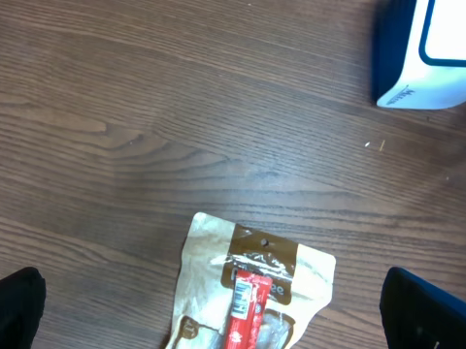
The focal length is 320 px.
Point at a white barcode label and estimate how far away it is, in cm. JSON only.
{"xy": [242, 294], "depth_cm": 31.2}
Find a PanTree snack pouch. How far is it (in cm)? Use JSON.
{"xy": [227, 247], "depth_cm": 32.8}
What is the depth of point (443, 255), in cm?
33.5
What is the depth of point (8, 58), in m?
0.334
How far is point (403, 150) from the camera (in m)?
0.340
